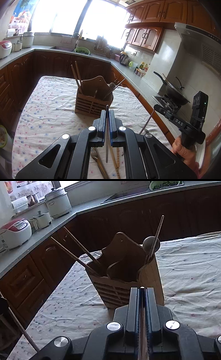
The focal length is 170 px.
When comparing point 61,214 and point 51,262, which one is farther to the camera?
point 61,214

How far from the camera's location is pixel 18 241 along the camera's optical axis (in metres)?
1.272

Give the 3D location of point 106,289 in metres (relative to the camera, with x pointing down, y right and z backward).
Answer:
(0.044, -0.010, -0.391)

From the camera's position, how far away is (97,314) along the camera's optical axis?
0.448 m

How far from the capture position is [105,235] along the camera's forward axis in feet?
5.600

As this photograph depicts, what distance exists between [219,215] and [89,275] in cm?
129.6

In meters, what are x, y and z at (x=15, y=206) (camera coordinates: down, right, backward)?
(-0.644, -1.082, -1.579)

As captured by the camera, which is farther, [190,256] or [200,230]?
[200,230]

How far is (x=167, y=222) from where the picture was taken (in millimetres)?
1390

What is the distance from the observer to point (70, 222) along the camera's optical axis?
1585 millimetres

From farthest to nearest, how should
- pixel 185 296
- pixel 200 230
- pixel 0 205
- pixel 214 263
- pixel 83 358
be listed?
pixel 0 205 → pixel 200 230 → pixel 214 263 → pixel 185 296 → pixel 83 358

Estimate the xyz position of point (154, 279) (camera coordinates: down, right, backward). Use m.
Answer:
(0.019, 0.087, -0.337)

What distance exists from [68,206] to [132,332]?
1.952m

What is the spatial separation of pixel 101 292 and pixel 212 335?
0.265m

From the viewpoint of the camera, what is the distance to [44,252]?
130.6cm

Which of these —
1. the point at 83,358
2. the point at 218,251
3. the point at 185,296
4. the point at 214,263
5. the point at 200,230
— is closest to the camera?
the point at 83,358

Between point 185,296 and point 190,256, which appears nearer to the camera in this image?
point 185,296

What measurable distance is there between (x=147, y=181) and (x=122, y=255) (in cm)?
166.9

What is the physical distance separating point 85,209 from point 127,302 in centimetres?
149.1

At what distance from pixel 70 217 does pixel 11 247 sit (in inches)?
25.17

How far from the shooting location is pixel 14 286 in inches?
40.89

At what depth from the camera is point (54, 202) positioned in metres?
1.700

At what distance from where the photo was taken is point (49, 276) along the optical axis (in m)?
1.348
